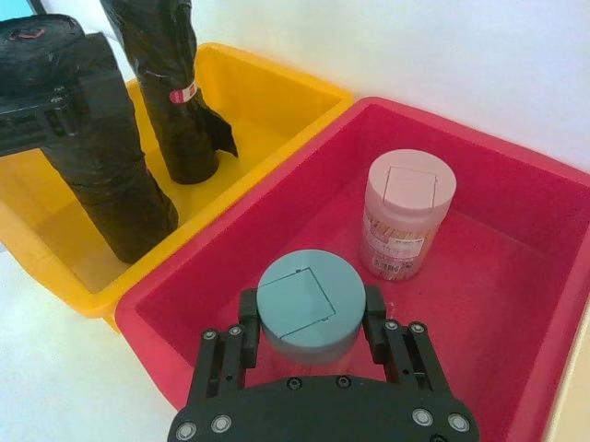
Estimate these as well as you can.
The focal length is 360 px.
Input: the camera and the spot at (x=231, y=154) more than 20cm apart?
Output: yes
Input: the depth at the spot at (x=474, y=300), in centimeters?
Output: In this image, the depth of the spot at (x=474, y=300) is roughly 24.5cm.
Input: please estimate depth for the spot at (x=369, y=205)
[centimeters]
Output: From the lens, the spot at (x=369, y=205) is about 21.7cm away.
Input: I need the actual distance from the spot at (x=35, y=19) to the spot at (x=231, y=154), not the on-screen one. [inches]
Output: The estimated distance from the spot at (x=231, y=154) to the spot at (x=35, y=19) is 7.4in.
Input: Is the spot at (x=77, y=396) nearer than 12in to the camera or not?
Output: yes
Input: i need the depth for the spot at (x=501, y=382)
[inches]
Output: The distance from the camera to the spot at (x=501, y=382) is 7.6in.
